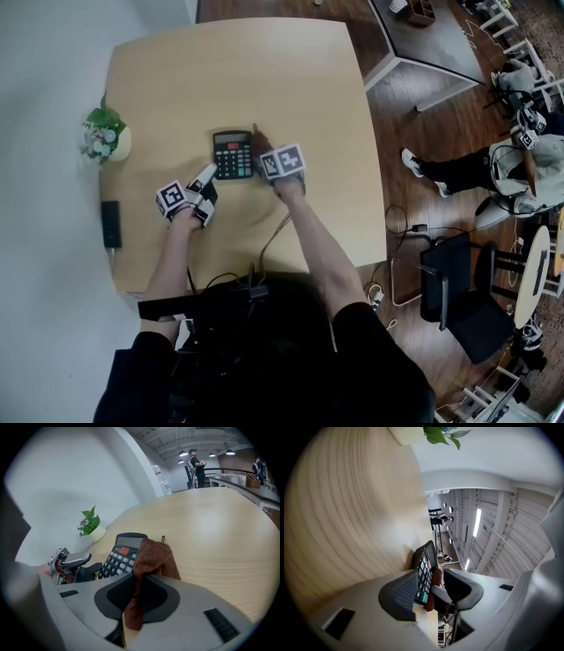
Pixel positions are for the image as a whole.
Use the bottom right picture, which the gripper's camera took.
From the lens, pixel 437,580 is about 191 mm away.
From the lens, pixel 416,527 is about 210 mm away.
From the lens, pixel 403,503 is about 133 mm away.
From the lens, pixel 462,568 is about 3939 mm away.
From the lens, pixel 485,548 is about 2315 mm away.
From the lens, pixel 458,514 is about 4124 mm away.
